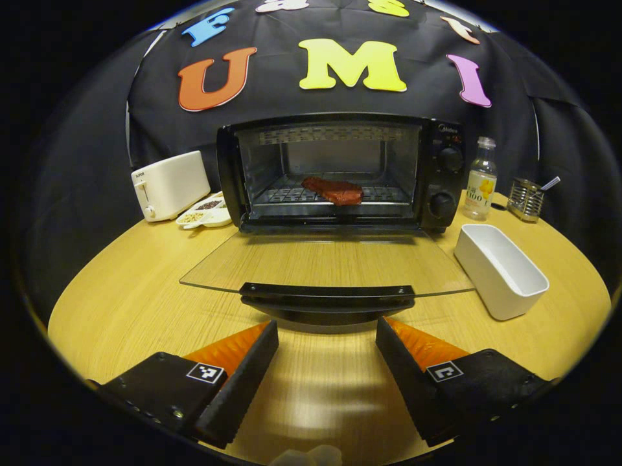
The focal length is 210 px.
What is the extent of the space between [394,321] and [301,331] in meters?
0.079

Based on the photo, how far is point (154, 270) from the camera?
245mm

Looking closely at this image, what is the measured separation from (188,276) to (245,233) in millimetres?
125

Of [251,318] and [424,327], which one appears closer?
[424,327]

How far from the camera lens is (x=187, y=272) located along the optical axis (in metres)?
0.241

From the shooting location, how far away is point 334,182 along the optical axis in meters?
0.307

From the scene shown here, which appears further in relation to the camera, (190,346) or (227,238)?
(227,238)

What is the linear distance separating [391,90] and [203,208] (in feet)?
2.052

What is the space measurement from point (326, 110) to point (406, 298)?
1.872 ft

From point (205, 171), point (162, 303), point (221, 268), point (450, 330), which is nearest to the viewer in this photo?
point (450, 330)

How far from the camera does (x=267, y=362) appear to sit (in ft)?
0.358

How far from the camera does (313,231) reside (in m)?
0.297

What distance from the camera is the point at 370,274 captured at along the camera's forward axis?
0.217m

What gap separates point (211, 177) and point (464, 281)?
67.5 centimetres

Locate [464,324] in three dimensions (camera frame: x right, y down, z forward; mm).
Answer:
(139, 96, 132)

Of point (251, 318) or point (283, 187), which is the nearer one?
point (251, 318)

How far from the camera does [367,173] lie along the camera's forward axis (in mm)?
436

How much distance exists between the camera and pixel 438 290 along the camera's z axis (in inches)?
7.03

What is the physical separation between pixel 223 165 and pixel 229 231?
0.134 m

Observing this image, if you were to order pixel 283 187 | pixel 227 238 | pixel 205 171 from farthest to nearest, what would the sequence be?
1. pixel 205 171
2. pixel 283 187
3. pixel 227 238

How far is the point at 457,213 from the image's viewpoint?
1.090 ft

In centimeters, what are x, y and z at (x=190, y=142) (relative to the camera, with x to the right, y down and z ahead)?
(-39.5, -32.8, 52.2)

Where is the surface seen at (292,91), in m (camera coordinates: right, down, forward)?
(-0.065, -0.464, 0.463)
